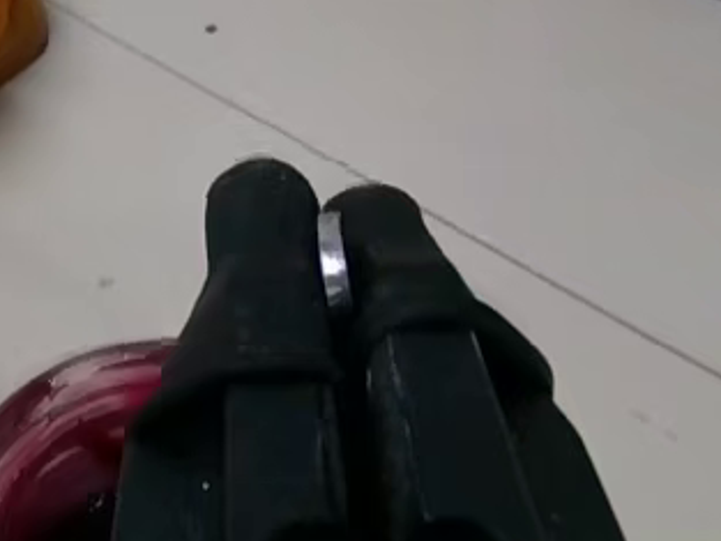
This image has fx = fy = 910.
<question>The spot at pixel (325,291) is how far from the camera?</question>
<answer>about 82 mm</answer>
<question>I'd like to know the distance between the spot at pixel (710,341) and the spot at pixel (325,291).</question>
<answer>about 191 mm</answer>
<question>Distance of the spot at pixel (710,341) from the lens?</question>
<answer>about 250 mm</answer>
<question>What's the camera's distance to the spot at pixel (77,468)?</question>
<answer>about 136 mm</answer>
